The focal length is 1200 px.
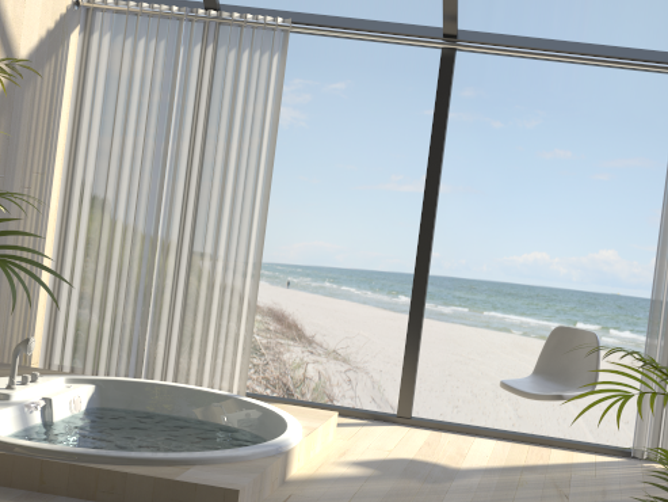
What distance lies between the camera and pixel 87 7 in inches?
264

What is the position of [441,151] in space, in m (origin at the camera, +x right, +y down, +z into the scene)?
(0.58, -0.54, 6.44)

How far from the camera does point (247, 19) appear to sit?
652 cm

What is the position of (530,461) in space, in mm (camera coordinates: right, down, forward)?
(978, 1048, 5955)

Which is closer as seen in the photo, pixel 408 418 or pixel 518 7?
pixel 408 418

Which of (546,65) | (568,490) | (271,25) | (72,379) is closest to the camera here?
(568,490)

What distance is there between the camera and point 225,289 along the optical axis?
6608 millimetres

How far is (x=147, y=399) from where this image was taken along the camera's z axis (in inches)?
242

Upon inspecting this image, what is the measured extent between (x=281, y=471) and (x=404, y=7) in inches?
483

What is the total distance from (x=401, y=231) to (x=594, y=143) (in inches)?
116

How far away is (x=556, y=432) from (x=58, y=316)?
431 inches

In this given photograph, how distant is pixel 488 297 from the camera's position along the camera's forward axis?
1665 centimetres

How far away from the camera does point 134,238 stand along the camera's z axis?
6706 mm

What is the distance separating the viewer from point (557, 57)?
20.2ft

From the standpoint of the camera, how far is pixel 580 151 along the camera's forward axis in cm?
1631

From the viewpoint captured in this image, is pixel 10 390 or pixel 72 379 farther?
pixel 72 379

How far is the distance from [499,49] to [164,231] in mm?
2080

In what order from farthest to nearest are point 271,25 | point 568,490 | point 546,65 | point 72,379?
1. point 546,65
2. point 271,25
3. point 72,379
4. point 568,490

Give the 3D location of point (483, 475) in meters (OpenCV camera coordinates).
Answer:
(0.69, 1.04, 5.58)

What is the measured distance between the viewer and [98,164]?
265 inches

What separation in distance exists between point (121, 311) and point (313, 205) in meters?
9.91

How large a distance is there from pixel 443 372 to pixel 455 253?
1.68 meters
